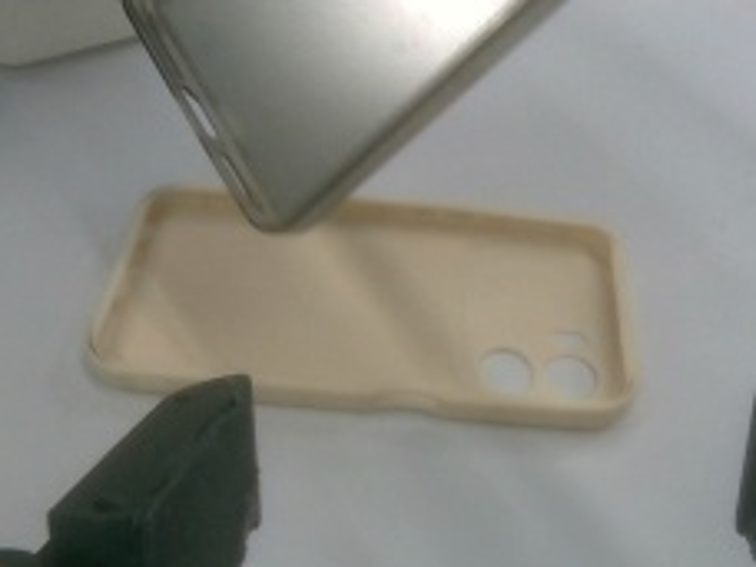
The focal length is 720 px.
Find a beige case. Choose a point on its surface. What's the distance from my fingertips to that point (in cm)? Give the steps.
Where the fingertips would meet: at (490, 413), depth: about 11.2 cm
Beige case: at (442, 313), depth: about 24.0 cm
Ahead = object depth - fingertip depth = 24.0 - 11.2 = 12.8 cm
Right of the fingertips: about -0.6 cm
Down from the fingertips: about -2.6 cm
Distance = sqrt(ahead^2 + right^2 + down^2) = sqrt(12.8^2 + (-0.6)^2 + (-2.6)^2) = 13.1 cm
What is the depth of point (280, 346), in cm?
22.8
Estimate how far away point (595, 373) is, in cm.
23.2
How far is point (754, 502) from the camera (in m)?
0.096
